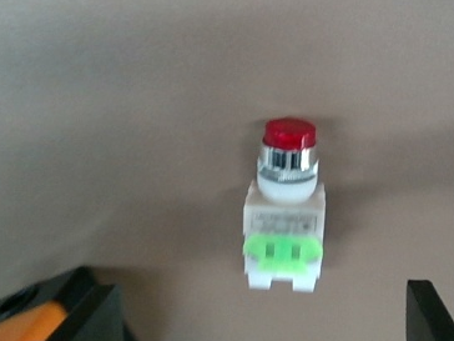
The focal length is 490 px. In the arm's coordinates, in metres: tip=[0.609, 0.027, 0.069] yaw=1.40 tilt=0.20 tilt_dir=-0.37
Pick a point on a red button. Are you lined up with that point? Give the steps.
Red button: pixel (286, 206)
Going straight down, the gripper lands at: (278, 216)
Error right in the picture ≈ 0.003 m
Error up in the picture ≈ 0.004 m
Picture right, in the arm's axes = (cos(yaw), sin(yaw)) = (cos(1.40), sin(1.40)) = (0.170, 0.985)
Picture up, in the arm's axes = (-sin(yaw), cos(yaw)) = (-0.985, 0.170)
Move = error right × picture right + error up × picture up = 0.003 × (0.170, 0.985) + 0.004 × (-0.985, 0.170) = (-0.003, 0.004) m
New position = tip + move = (0.609, 0.027) + (-0.003, 0.004) = (0.606, 0.031) m
Distance to move = √((-0.003)² + 0.004²) = 0.005 m
Lined up (within 0.02 m)? 0.005 < 0.02, so yes
